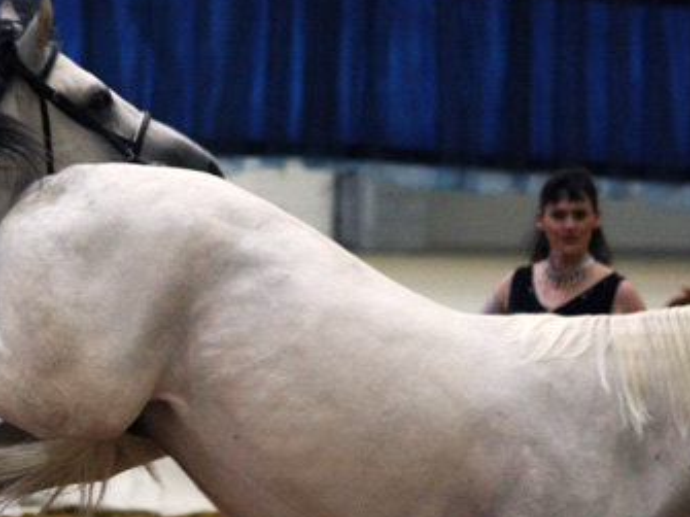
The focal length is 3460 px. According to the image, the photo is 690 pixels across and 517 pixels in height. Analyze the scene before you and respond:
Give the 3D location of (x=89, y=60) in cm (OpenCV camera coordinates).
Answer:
(-162, -125, 2190)

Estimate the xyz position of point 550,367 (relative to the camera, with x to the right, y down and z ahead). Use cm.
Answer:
(41, 22, 688)

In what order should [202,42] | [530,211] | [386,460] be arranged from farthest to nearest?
1. [530,211]
2. [202,42]
3. [386,460]

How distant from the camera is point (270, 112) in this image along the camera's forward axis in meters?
22.8

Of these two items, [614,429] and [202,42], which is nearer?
[614,429]

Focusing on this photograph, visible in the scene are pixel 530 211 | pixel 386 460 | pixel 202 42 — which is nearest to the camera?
pixel 386 460

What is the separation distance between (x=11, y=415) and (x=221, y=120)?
15.8 m

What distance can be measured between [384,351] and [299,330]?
0.55ft

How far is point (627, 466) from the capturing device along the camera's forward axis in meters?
6.83

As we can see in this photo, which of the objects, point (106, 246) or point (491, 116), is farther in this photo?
point (491, 116)

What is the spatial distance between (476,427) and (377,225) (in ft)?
111

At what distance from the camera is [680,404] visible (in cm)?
693

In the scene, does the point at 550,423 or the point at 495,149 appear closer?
the point at 550,423

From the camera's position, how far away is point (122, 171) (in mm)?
7100

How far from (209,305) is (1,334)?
0.42m

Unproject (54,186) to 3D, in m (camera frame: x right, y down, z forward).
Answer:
(-0.60, -0.15, 7.09)

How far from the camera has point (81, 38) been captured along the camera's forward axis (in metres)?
22.0

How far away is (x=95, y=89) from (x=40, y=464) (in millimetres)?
846

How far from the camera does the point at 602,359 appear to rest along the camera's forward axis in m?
6.97

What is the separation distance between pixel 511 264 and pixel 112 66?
18142 mm

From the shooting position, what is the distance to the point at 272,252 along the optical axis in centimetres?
688

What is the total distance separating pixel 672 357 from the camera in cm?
700

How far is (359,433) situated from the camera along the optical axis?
6.62 metres
